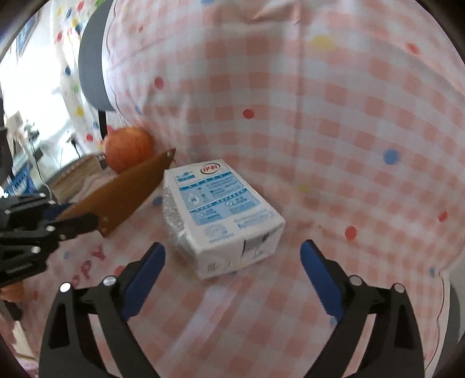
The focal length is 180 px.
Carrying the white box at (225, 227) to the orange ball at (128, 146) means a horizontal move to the left in the frame.
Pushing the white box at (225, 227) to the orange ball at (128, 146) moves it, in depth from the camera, farther
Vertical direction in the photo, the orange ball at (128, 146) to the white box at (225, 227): down.
